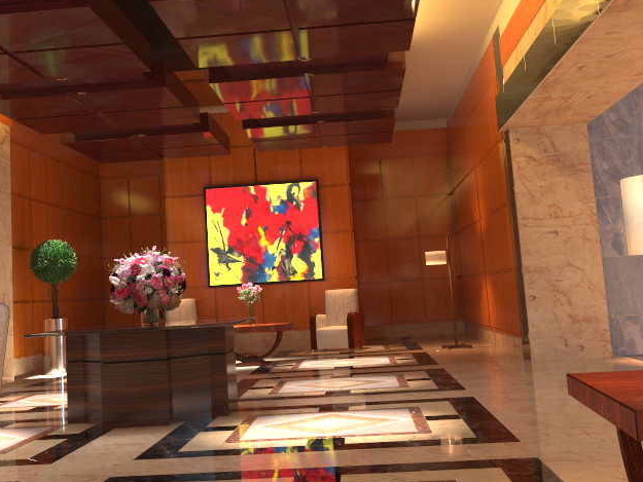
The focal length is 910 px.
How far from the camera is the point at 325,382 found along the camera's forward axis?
9.62 metres

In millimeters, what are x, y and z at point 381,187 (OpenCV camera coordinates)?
(1166, -1052, 17884)

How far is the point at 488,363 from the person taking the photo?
35.6 ft

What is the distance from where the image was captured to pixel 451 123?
1691 cm

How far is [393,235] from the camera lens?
17789 millimetres

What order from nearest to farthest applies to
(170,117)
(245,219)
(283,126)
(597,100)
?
(597,100)
(170,117)
(283,126)
(245,219)

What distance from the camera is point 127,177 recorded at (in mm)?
18118

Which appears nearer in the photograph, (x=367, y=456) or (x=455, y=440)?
(x=367, y=456)

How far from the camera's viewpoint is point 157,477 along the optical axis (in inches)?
196

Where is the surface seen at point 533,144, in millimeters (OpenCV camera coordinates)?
(2515, -1153, 10888)

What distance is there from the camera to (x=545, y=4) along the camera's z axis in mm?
8394

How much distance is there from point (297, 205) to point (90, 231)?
434 centimetres

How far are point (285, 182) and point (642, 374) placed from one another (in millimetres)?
12262

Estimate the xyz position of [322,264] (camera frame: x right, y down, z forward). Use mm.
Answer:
(14, 394, 15565)

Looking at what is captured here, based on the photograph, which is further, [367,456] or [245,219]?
[245,219]

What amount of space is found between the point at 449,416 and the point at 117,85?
5449mm

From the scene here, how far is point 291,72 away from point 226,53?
1.30 m

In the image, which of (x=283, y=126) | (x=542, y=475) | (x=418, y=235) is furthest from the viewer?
(x=418, y=235)

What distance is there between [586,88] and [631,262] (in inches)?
111

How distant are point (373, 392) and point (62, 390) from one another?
13.2 ft

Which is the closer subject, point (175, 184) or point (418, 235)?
point (175, 184)

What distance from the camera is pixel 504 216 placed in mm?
11506

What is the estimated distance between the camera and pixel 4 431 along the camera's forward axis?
721 cm
